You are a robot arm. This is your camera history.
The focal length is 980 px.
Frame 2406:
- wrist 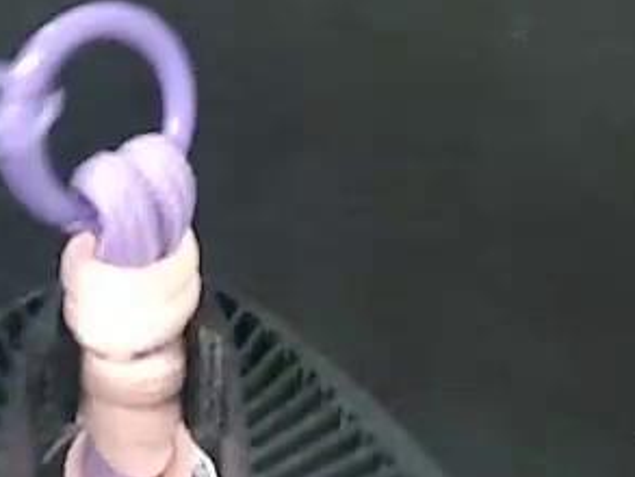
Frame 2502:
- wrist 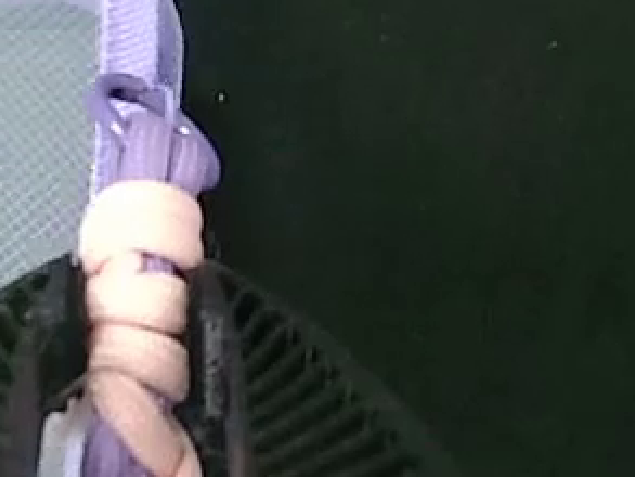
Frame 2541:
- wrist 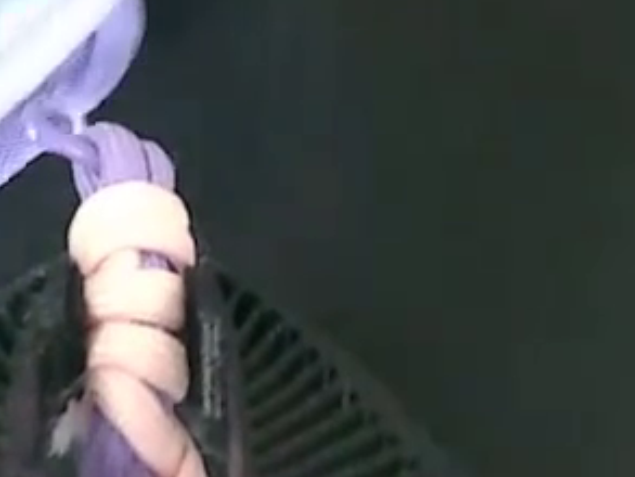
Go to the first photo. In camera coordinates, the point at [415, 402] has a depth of 26.9 cm.
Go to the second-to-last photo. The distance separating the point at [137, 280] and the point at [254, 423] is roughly 3.1 cm.
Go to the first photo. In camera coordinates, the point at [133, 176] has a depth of 12.2 cm.
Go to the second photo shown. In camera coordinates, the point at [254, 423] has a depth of 10.5 cm.
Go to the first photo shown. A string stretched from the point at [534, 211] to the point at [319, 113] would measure 6.5 cm.
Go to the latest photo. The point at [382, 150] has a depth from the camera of 25.7 cm.
